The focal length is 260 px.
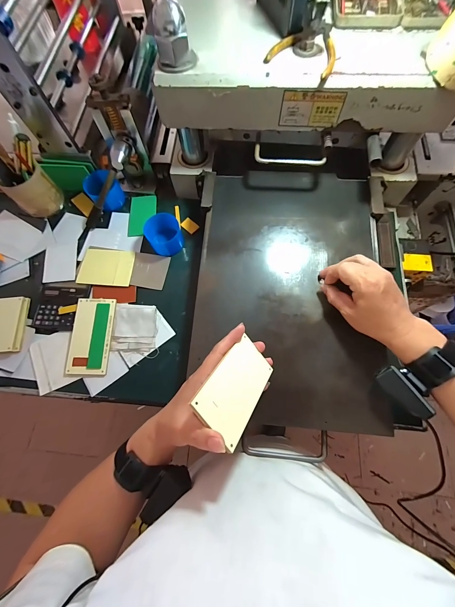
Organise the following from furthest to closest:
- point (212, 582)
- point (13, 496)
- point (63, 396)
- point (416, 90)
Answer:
1. point (13, 496)
2. point (63, 396)
3. point (416, 90)
4. point (212, 582)

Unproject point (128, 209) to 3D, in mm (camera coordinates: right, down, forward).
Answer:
(-213, -203, 558)

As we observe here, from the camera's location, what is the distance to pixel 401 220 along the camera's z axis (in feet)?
1.78

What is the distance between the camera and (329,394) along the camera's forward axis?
366mm

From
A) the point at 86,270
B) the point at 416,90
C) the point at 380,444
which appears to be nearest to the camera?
the point at 416,90

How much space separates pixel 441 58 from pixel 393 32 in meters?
0.09

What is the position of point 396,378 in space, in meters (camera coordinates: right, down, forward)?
(0.213, 0.094, 0.326)

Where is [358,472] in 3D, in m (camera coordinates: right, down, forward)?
(0.585, 0.757, 1.157)

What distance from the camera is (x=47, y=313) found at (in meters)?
0.47

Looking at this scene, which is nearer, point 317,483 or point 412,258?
point 317,483

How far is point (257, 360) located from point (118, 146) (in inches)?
17.01

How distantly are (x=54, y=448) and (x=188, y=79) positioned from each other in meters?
1.74

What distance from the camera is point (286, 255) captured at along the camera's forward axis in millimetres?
428

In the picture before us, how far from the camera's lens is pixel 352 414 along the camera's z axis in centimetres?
35.6

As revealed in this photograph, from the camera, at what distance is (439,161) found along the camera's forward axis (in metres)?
0.47

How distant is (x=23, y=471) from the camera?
1.31 m

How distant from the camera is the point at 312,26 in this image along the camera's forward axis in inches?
12.69

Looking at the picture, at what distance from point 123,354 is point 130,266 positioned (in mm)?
167

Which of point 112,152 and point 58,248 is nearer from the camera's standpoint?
point 112,152

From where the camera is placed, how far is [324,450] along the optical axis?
1.158ft

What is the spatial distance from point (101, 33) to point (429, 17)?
67.5 centimetres

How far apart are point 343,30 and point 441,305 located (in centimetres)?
135.6

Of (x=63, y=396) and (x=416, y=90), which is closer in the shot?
(x=416, y=90)
